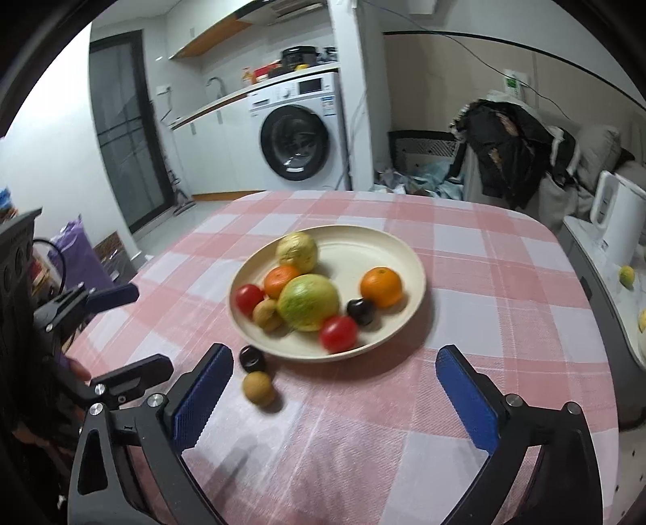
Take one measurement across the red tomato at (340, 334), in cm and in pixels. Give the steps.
Actual size ~ 2.8 cm
Endpoints: (319, 334), (357, 334)
Apparent size = 357 - 319 = 38 px
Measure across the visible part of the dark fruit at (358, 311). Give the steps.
Actual size ~ 2.4 cm
Endpoints: (346, 309), (374, 314)
Apparent size = sqrt((374 - 346)**2 + (314 - 309)**2) = 28 px
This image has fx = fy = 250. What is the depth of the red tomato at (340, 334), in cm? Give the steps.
Distance from the camera = focal length * actual size / apparent size = 250 * 2.8 / 38 = 18.4 cm
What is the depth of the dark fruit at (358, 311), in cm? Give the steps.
Distance from the camera = focal length * actual size / apparent size = 250 * 2.4 / 28 = 21.4 cm
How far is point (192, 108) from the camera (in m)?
1.885
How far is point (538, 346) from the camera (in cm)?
16.2
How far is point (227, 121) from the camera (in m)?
1.531
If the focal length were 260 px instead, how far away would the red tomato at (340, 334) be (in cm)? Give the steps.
Distance from the camera = focal length * actual size / apparent size = 260 * 2.8 / 38 = 19.2 cm
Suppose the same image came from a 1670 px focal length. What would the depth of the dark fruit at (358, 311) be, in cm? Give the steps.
Distance from the camera = focal length * actual size / apparent size = 1670 * 2.4 / 28 = 143.1 cm
